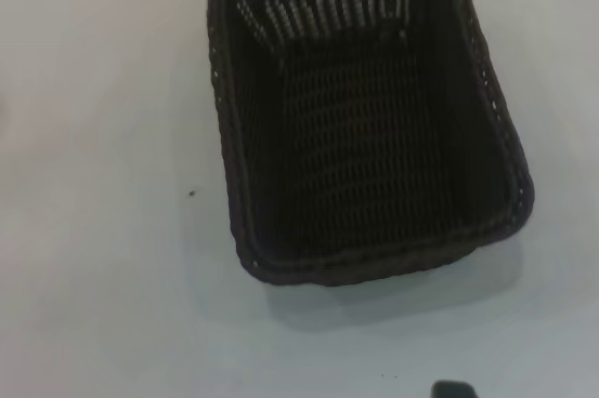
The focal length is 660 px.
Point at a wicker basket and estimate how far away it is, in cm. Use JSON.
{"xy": [369, 151], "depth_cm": 55.6}
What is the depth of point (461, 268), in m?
0.510
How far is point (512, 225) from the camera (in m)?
0.407
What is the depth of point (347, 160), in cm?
55.3
